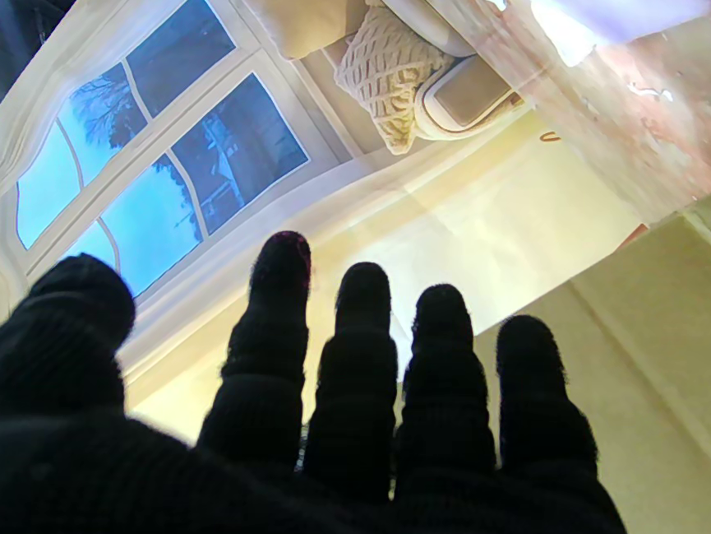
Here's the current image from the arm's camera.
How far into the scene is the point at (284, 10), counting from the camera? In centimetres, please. 78.3
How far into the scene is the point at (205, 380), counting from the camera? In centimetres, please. 69.0
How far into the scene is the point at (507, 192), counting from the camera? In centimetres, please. 62.4
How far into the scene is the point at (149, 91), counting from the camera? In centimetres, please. 84.5
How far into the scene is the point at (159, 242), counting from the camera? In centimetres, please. 76.4
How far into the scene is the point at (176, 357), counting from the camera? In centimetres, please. 71.4
